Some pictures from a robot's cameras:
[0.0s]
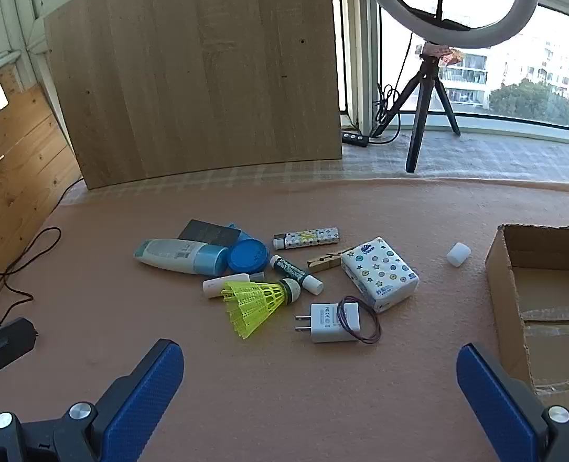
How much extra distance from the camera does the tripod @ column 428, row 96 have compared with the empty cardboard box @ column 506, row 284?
0.194 metres

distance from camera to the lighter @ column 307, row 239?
0.394 metres

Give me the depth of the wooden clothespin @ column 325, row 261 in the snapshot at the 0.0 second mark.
0.361 metres

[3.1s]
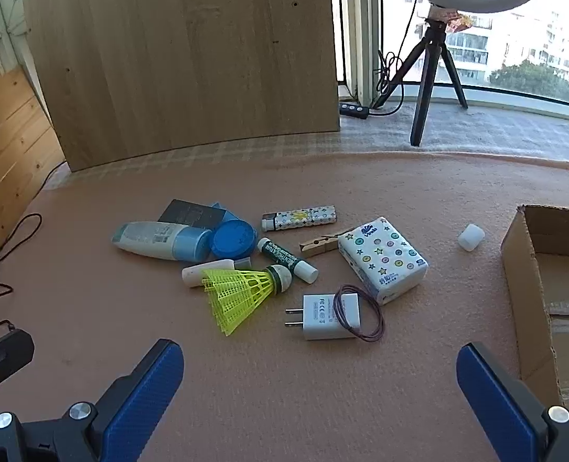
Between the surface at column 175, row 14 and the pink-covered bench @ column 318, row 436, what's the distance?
0.540 metres

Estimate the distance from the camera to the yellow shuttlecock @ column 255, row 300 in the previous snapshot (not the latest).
0.300 metres

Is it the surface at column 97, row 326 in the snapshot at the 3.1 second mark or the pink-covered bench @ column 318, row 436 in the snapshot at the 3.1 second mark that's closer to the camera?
the pink-covered bench @ column 318, row 436 in the snapshot at the 3.1 second mark

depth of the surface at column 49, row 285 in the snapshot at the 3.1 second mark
0.359 metres

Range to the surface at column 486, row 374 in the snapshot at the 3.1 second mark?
0.073 metres

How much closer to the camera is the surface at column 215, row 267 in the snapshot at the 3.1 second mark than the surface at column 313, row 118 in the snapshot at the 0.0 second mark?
0.187 metres

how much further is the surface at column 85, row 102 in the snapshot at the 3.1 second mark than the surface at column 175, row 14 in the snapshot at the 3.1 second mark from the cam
0.093 metres

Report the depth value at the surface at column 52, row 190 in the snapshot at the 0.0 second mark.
0.598 metres

